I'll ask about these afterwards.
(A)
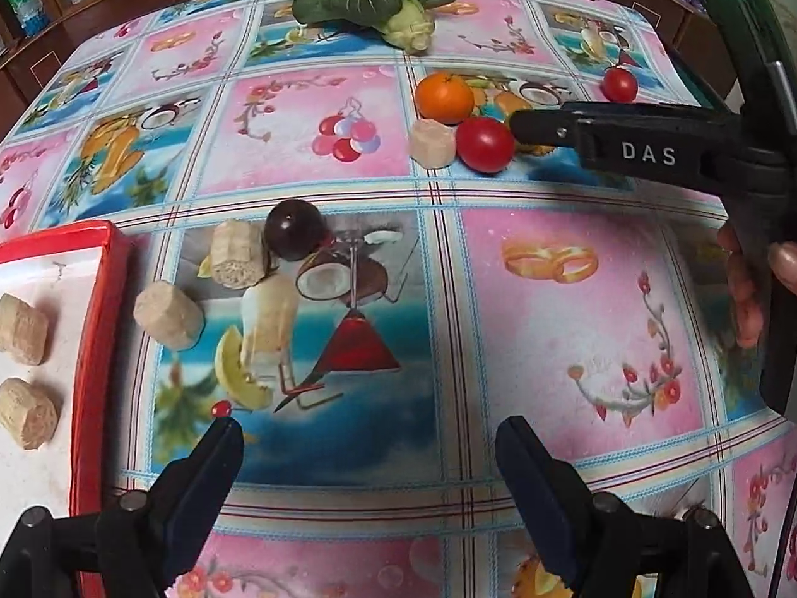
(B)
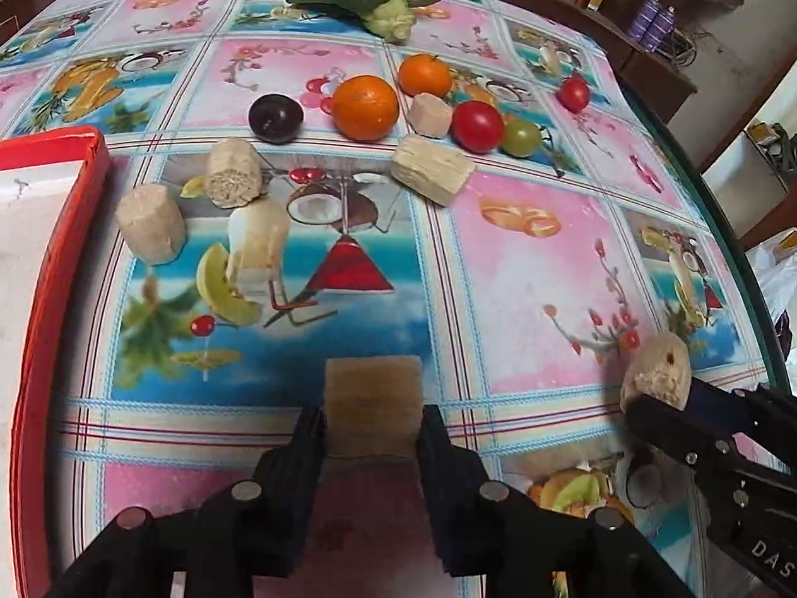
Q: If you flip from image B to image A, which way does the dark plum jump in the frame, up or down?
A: down
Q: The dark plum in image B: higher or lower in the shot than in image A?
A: higher
